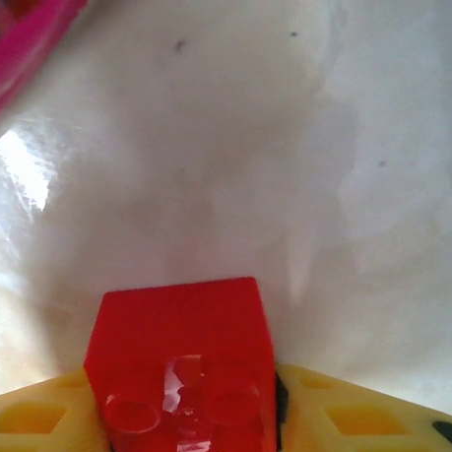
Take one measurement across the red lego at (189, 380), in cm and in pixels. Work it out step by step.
Real size ~ 3.2 cm
Edges: (94, 391), (274, 372)
Apparent size = sqrt((274 - 94)**2 + (391 - 372)**2) = 181 px
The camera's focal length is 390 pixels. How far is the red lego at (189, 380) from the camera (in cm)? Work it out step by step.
Distance = focal length * real size / apparent size = 390 * 3.2 / 181 = 6.9 cm
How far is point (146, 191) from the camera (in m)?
0.070
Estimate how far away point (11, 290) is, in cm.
8.0
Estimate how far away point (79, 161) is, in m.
0.067
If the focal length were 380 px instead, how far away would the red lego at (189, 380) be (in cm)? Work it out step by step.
Distance = focal length * real size / apparent size = 380 * 3.2 / 181 = 6.7 cm
